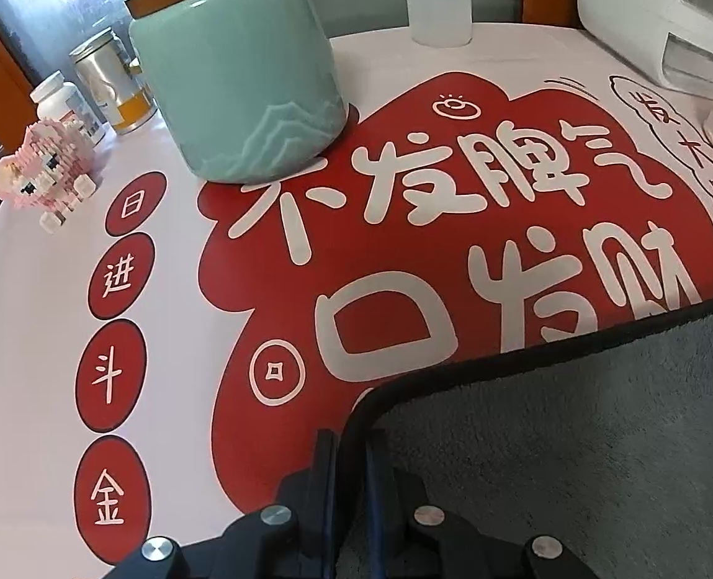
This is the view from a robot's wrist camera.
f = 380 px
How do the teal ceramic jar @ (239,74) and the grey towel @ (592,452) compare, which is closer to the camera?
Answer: The grey towel
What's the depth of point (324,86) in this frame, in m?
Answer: 0.20 metres
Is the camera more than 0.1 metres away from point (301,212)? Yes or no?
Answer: Yes
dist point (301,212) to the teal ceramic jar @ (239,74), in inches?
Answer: 3 inches
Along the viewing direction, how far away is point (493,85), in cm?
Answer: 26 centimetres
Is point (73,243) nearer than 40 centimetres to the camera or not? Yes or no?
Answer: Yes
